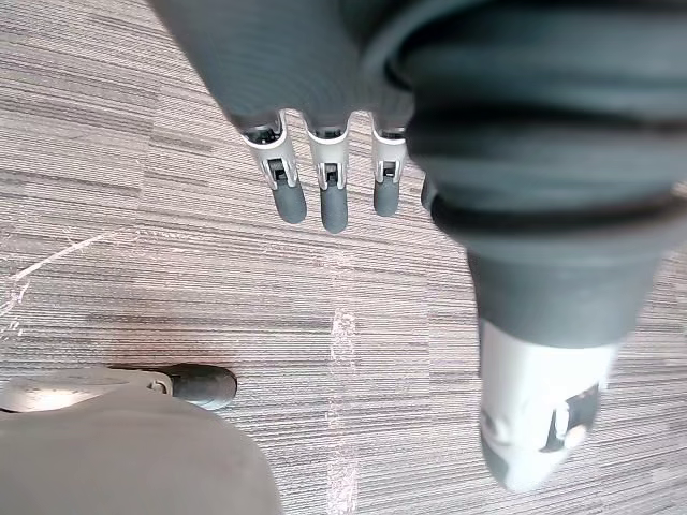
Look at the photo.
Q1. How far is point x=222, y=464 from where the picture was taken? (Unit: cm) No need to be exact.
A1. Looks like 22 centimeters.

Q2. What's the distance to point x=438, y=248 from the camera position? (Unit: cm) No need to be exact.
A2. That's 72 centimeters.

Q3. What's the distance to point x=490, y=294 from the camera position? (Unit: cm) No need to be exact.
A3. Point x=490, y=294 sits about 7 centimeters away.

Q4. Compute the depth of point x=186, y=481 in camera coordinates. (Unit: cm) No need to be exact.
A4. Roughly 19 centimeters from the viewpoint.

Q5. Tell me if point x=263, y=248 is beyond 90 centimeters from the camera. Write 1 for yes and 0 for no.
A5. 0

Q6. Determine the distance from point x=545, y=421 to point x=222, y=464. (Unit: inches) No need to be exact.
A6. About 9 inches, straight-line.

